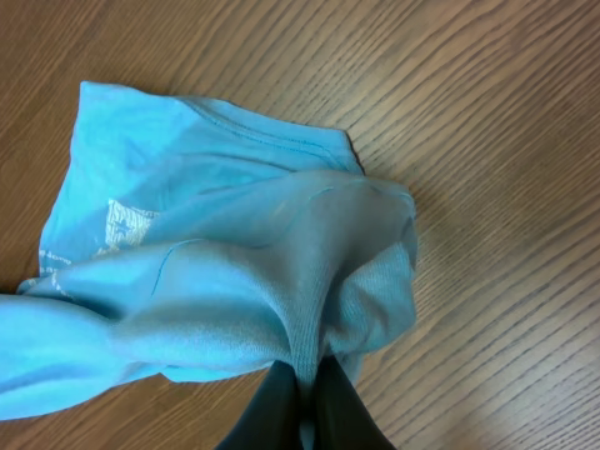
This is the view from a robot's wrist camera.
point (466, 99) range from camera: 273 millimetres
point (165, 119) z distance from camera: 332 millimetres
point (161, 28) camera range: 331 millimetres
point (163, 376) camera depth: 383 millimetres
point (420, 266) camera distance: 298 millimetres
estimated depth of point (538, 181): 268 millimetres
